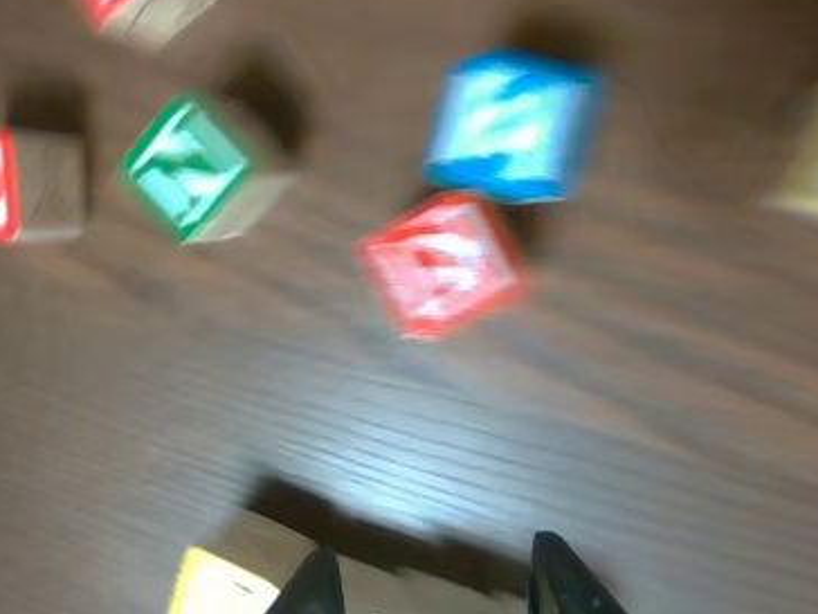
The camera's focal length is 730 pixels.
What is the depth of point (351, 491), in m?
0.232
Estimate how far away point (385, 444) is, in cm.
22.7
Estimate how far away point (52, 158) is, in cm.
22.1
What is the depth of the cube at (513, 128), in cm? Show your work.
Real size ≈ 3.4 cm
Edge pixels: (496, 197), (532, 55)
Size in the image = √((532 − 496)² + (197 − 55)²) = 146 px
Depth = focal length × real size / size in the image = 730 × 3.4 / 146 = 17.0 cm
